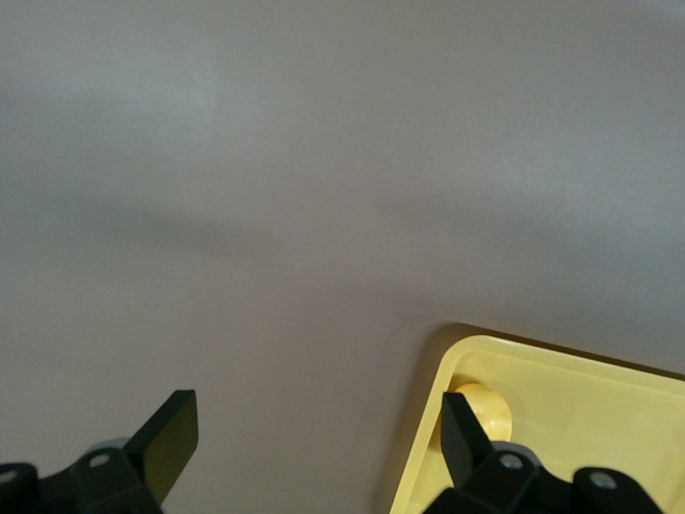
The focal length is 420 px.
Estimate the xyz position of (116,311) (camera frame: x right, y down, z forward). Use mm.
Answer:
(-229, 49, 410)

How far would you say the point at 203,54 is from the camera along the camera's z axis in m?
0.348

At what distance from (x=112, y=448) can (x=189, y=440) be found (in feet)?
0.117

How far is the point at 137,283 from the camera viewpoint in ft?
1.319

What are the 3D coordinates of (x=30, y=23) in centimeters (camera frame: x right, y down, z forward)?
(-26.5, -20.1, 34.8)

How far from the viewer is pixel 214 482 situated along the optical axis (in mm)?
455

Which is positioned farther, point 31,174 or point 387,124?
point 31,174

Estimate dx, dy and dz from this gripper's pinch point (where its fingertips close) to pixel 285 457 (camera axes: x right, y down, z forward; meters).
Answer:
(-0.055, 0.148, 0.278)

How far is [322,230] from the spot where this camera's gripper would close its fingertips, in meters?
0.235

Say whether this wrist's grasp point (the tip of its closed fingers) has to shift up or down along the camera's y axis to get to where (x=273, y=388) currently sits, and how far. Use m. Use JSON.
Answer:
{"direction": "down", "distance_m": 0.067}

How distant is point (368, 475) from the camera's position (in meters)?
0.443

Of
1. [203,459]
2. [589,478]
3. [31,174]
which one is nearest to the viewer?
[589,478]

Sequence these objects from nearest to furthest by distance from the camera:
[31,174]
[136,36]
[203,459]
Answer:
[136,36] → [31,174] → [203,459]

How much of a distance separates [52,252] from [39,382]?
5.82 inches

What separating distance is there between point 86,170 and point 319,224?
0.721ft

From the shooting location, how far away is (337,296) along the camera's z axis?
395mm

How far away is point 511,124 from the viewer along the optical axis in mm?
350

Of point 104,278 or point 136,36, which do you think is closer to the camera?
point 136,36

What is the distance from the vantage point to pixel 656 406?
40.5 cm

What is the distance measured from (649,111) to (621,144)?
1.24 inches

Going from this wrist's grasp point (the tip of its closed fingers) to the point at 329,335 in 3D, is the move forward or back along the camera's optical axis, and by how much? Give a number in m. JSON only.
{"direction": "forward", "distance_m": 0.242}

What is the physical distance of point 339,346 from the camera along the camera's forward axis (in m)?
0.408

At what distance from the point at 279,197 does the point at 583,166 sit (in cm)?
26.7

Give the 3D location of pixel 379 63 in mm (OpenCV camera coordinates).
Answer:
(28, -164, 343)

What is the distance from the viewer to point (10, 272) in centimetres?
40.5

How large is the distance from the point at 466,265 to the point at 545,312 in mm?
89

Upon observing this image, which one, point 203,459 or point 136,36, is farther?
point 203,459
